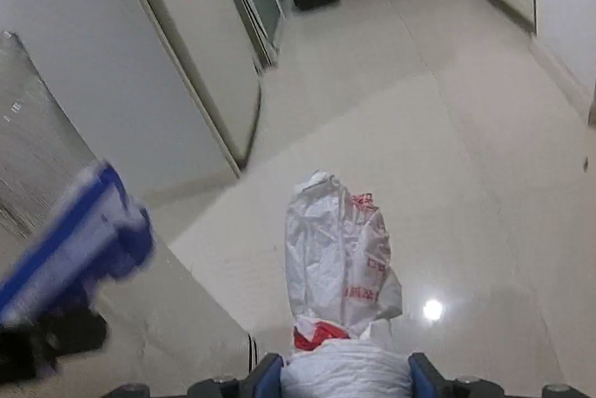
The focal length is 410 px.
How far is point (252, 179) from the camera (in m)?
1.21
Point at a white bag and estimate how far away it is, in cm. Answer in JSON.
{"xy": [341, 279], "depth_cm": 15.8}
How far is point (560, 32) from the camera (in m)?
1.01
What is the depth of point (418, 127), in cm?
117.1
